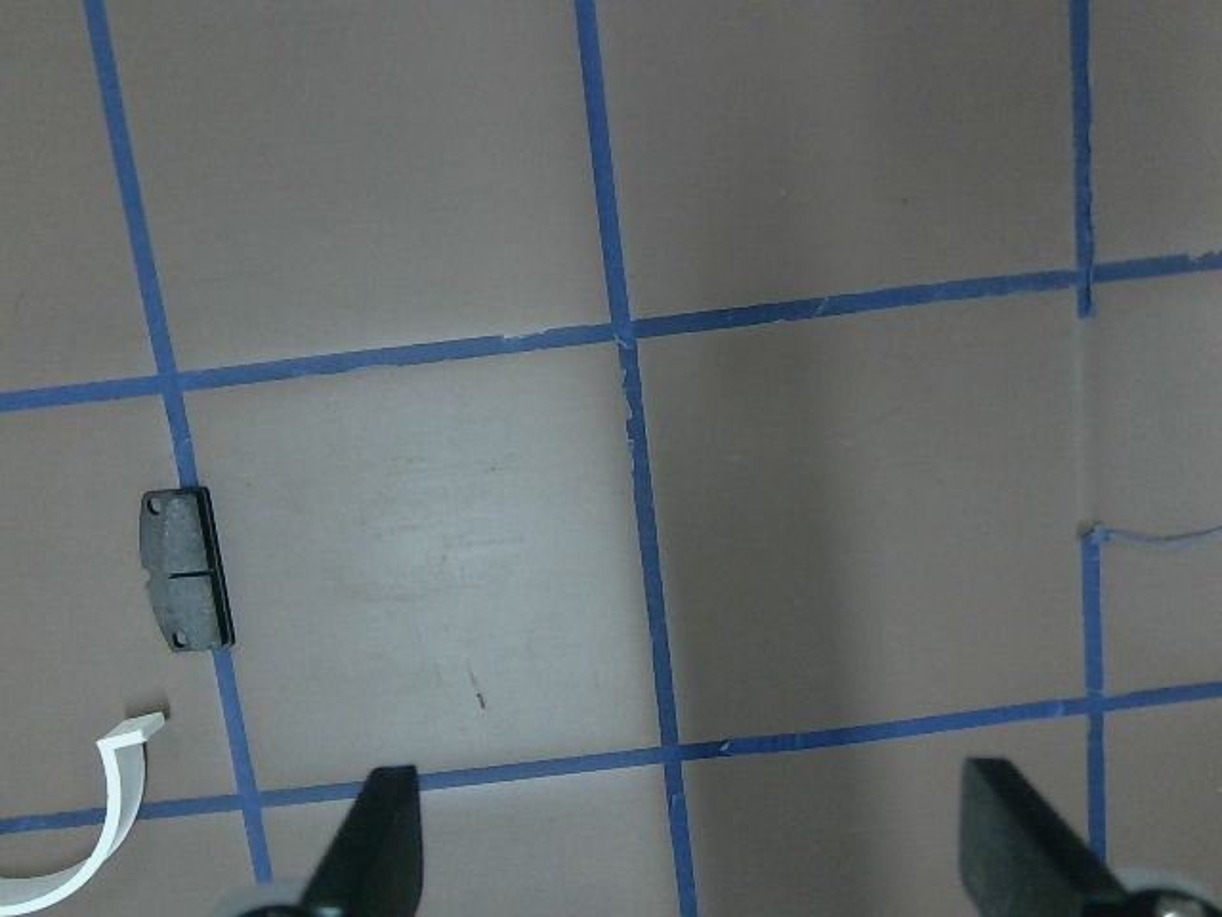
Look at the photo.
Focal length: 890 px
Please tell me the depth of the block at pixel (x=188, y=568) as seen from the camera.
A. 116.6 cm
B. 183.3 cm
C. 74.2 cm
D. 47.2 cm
D. 47.2 cm

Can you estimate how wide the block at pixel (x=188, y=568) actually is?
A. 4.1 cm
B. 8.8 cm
A. 4.1 cm

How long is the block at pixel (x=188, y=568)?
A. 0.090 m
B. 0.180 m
A. 0.090 m

